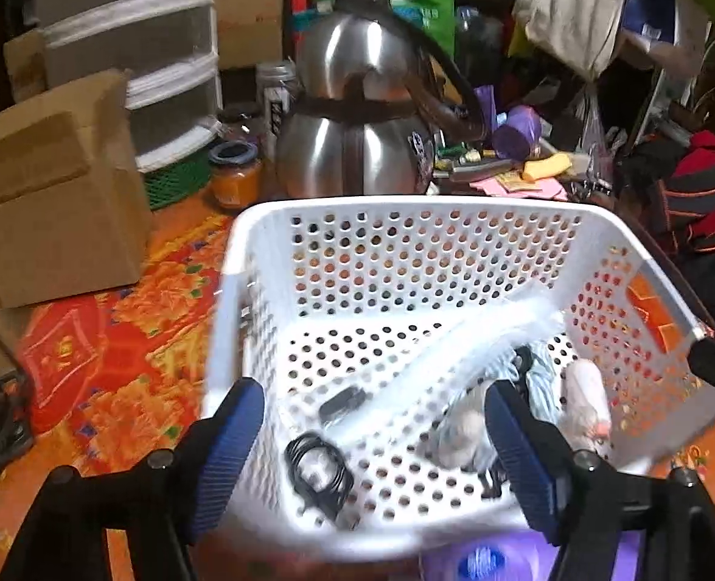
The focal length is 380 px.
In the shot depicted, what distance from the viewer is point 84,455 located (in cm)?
22.4

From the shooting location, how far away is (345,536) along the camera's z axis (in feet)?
0.371

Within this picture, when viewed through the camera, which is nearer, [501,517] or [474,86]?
[501,517]

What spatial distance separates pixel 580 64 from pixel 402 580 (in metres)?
0.855

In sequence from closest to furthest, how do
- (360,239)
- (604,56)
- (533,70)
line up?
(360,239) < (604,56) < (533,70)

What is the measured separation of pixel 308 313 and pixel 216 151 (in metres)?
0.233

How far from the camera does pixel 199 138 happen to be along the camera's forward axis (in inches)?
17.17

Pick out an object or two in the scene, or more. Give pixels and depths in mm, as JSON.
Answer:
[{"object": "white basket", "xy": [414, 217], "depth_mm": 265}]

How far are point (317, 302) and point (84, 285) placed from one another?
0.260 m

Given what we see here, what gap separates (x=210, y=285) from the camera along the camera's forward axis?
0.357 m

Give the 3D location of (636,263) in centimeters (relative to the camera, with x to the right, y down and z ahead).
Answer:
(22.2, -2.1, 23.9)

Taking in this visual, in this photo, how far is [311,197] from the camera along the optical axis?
0.341 m

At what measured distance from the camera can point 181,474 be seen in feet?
0.233

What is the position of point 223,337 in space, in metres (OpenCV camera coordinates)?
(-0.064, 0.022, 0.169)

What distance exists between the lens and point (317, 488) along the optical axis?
0.720ft

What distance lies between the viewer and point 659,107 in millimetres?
1425

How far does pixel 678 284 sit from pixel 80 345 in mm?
756

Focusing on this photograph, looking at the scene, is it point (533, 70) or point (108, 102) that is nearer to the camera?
point (108, 102)
